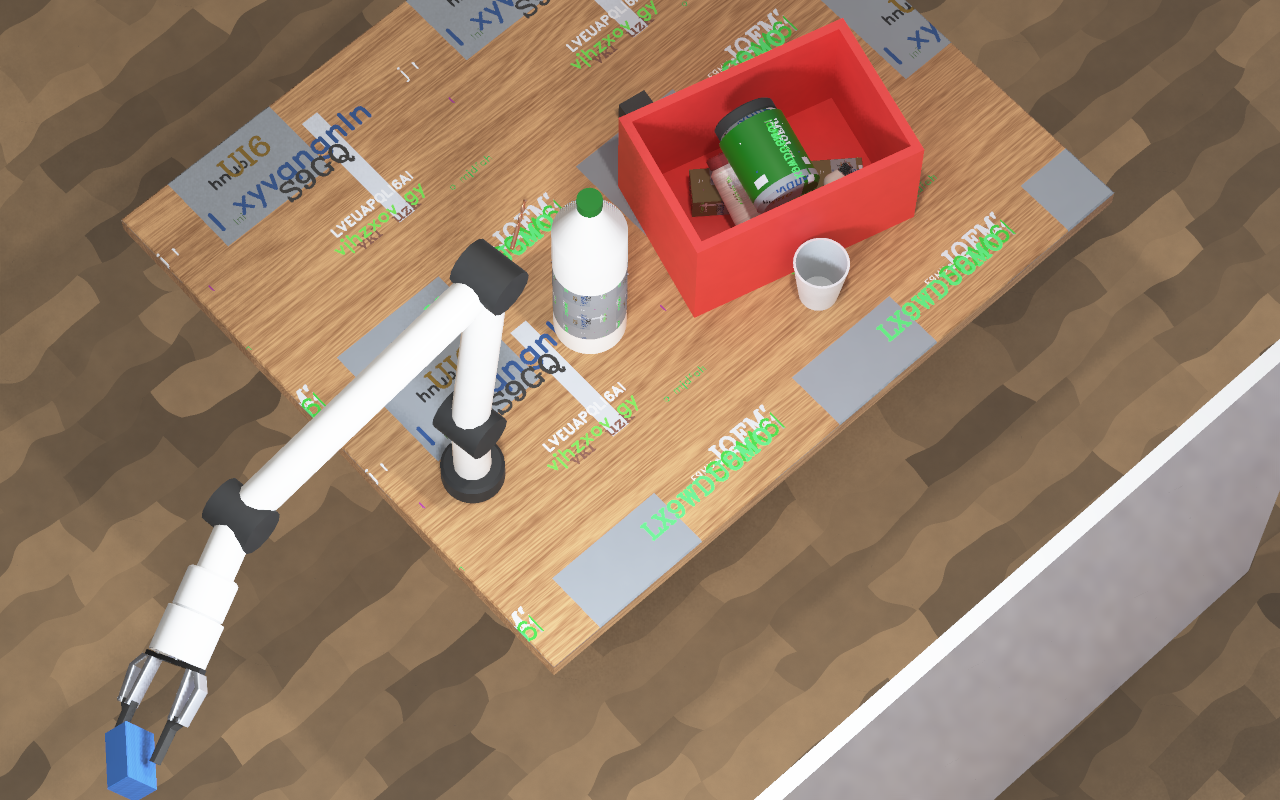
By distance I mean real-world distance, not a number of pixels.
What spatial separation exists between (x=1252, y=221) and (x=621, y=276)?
1265mm

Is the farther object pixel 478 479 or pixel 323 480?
pixel 323 480

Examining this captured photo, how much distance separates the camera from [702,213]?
4811 mm

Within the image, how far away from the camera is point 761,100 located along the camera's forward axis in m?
4.688

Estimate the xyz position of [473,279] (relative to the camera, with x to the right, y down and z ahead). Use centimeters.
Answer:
(-17.8, -12.9, 425.9)

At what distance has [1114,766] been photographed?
16.988 feet

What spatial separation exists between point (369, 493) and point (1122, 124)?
1181 mm

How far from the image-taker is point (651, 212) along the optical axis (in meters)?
4.735

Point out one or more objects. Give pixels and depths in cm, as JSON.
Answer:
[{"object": "jar", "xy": [766, 154], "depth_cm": 465.9}, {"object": "block", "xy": [130, 761], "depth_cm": 428.4}]

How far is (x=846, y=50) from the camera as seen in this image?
15.576ft

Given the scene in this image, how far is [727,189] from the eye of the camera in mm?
4753

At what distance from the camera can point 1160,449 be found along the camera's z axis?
446.4 centimetres

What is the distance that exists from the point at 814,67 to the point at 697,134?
0.532 ft

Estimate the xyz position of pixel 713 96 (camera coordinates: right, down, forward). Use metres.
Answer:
(0.087, -0.360, 4.730)

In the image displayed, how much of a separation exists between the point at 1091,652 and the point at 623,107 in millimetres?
886

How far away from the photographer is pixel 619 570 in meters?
4.627

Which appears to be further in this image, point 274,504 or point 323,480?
point 323,480

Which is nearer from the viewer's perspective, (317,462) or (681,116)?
(317,462)
